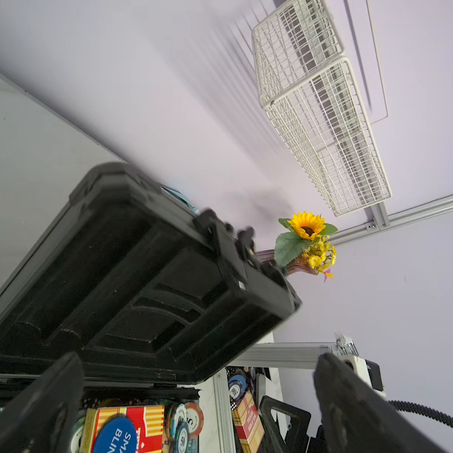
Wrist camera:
Where is the lid at (128, 282) left-right relative to the gripper fingers, and how far?
(A) left 58 millimeters
(B) right 58 millimeters

A

How far past the fingertips, in the pointing direction, is the lid at (128, 282)?
(A) 54 millimeters
(B) 95 millimeters

B

